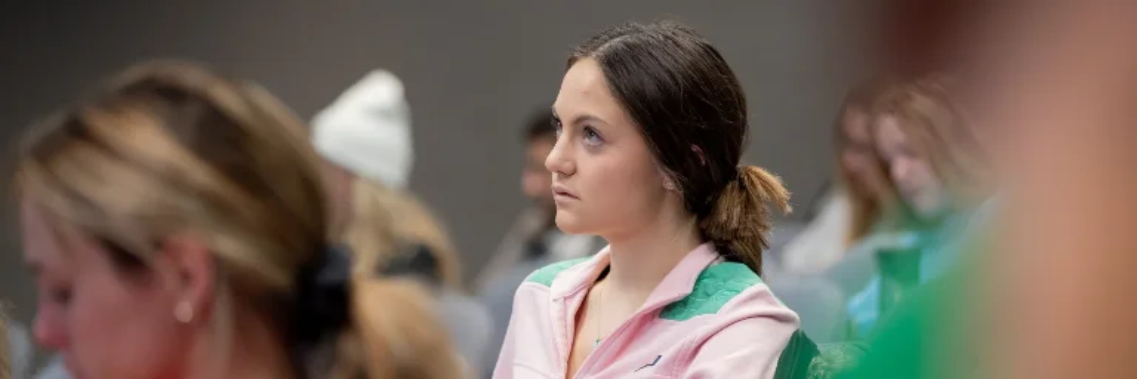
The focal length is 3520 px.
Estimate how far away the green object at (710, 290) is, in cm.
340.6
